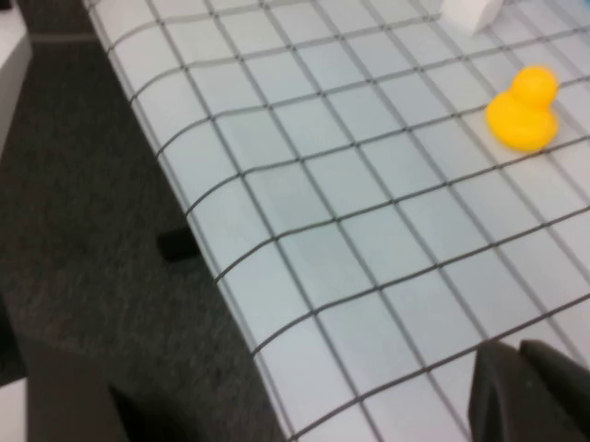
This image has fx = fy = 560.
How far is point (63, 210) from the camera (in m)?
1.060
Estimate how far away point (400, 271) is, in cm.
30.9
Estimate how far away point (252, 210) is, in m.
0.317
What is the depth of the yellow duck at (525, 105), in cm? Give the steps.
Actual span ≈ 4.1 cm
Edges: (508, 89), (555, 134)
Apparent span = √((555 − 508)² + (134 − 89)²) = 65 px
Depth = focal length × actual span ÷ apparent span = 560 × 4.1 ÷ 65 = 35.3 cm
